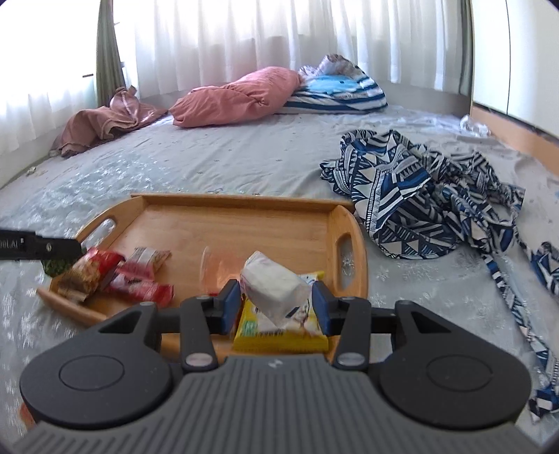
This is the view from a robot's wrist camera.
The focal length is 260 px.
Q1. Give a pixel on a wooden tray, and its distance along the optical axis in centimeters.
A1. 245,224, 35.3 cm

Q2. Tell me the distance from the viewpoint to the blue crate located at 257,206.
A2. can't see any blue crate

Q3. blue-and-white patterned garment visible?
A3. yes

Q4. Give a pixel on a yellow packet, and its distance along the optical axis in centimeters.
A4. 280,337, 19.2 cm

